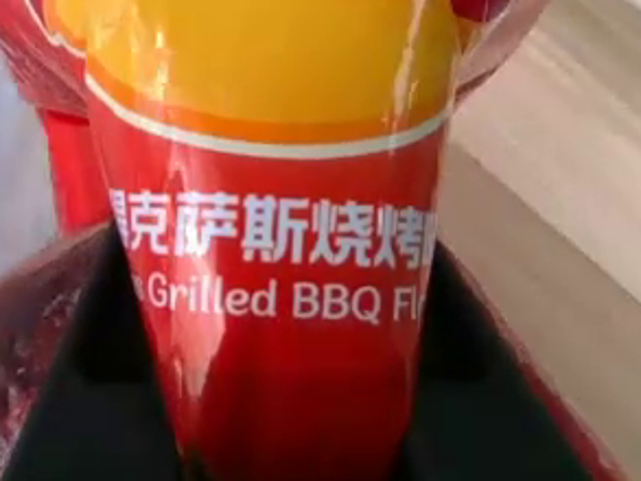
Query: Looking at this photo, what's the depth of the surface at (7, 385)?
1) 7 cm
2) 11 cm
Result: 2) 11 cm
Query: Can you measure the surface at (351, 5) to the surface at (12, 339)?
1) 8 cm
2) 14 cm
Result: 1) 8 cm
Query: Say the depth of the surface at (373, 42).
1) 7 cm
2) 3 cm
3) 14 cm
4) 30 cm
Result: 1) 7 cm
Query: Compared to the surface at (351, 5), how much farther from the lens is the surface at (12, 339)?
1) 2 cm
2) 5 cm
3) 10 cm
Result: 2) 5 cm
